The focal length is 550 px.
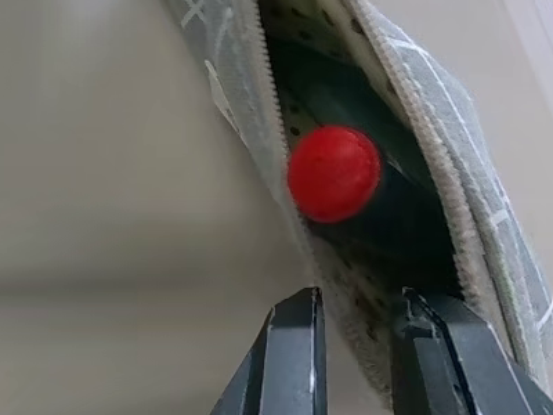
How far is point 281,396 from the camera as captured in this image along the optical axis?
6.6cm

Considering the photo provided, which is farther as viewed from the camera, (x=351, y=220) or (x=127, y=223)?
(x=127, y=223)

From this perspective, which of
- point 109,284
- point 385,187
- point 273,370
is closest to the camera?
point 273,370

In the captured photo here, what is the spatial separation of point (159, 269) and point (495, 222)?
0.102 m

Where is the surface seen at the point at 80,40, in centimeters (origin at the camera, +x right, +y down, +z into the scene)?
(-6.3, -5.4, 18.6)

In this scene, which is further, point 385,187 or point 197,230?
point 197,230

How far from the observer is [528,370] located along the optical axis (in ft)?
0.302

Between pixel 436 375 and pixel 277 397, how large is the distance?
2.0 centimetres

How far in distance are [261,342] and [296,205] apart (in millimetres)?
39

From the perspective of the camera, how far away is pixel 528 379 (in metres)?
0.065

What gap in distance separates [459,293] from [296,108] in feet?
0.190

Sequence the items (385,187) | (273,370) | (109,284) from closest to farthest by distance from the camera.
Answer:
(273,370), (385,187), (109,284)

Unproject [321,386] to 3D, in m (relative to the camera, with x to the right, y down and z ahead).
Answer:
(0.006, 0.023, 0.069)

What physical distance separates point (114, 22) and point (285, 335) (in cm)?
15.3

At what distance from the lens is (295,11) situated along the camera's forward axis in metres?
0.124

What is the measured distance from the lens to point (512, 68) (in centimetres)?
30.4

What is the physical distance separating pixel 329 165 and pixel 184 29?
13.0 cm

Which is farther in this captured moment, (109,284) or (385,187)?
(109,284)

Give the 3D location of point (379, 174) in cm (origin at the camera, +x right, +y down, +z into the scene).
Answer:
(1.8, -0.6, 9.7)

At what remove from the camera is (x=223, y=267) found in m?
0.172

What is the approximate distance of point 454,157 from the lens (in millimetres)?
94

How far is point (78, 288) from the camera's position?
0.499 ft

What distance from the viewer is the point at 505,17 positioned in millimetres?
324
